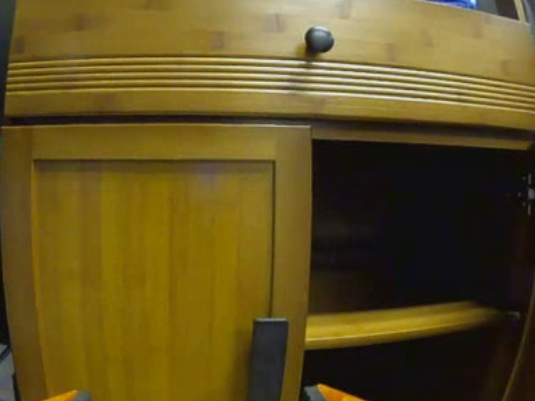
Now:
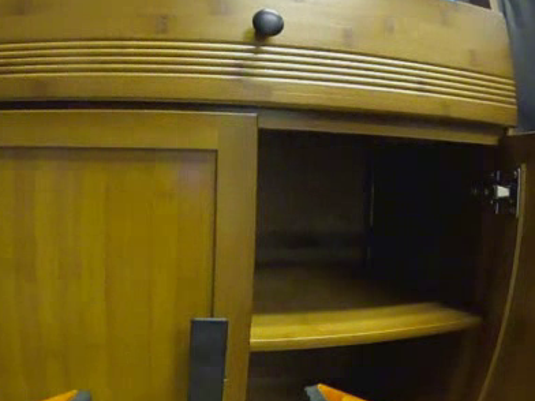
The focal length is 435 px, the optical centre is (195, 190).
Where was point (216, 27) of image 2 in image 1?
[269, 44]
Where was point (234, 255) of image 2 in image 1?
[291, 260]
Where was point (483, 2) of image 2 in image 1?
[511, 10]
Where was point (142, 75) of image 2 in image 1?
[202, 90]
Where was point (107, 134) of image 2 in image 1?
[170, 147]
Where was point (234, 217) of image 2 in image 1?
[291, 224]
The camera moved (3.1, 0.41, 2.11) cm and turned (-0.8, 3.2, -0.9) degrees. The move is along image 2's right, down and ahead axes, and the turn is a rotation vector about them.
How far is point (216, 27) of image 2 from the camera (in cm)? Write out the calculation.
In image 1: (269, 44)
Lens distortion: too large to triangulate
Depth: about 35.6 cm
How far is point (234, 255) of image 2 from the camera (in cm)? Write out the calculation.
In image 1: (291, 260)
Lens distortion: too large to triangulate
Depth: about 36.8 cm
